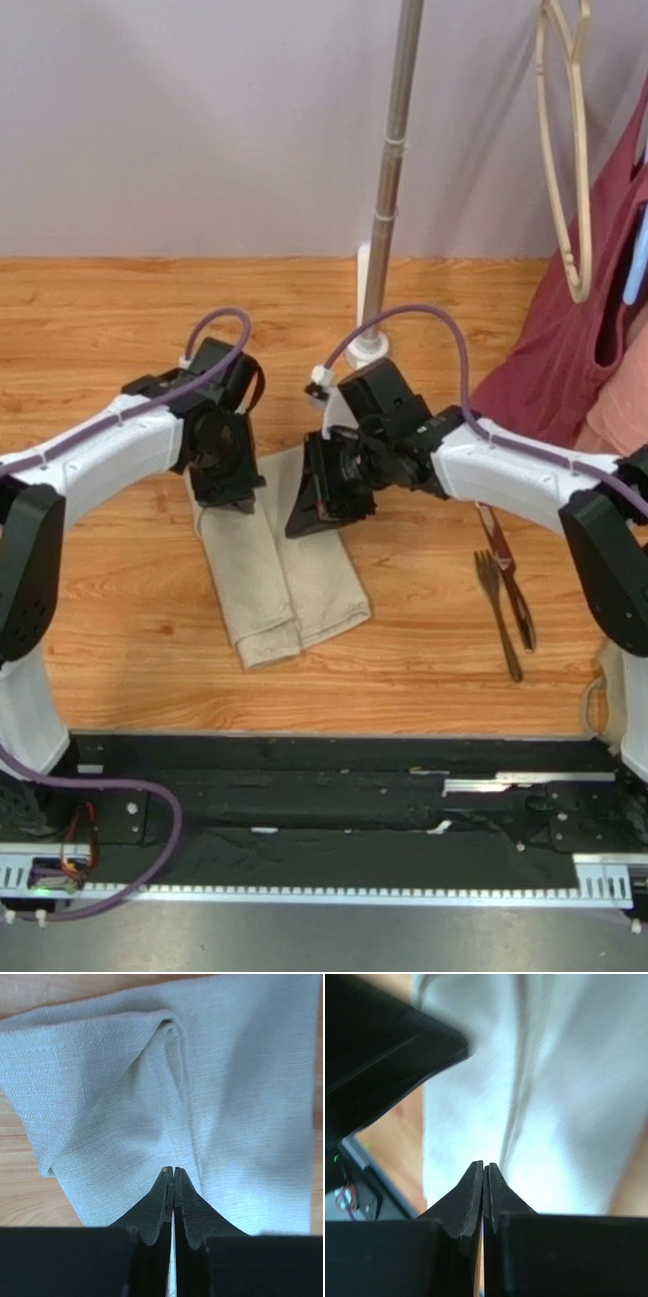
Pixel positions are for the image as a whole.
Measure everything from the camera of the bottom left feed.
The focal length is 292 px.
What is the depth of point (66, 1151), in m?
0.169
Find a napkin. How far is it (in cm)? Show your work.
Position in the image: (248, 1095)
Endpoints: (26, 1134), (312, 1098)
Span in pixels = sqrt((312 - 26)^2 + (1134 - 1098)^2) = 288 px
Actual span: about 17.5 cm
Distance = focal length * actual span / span in pixels = 292 * 17.5 / 288 = 17.7 cm
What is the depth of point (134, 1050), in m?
0.145
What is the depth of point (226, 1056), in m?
0.165
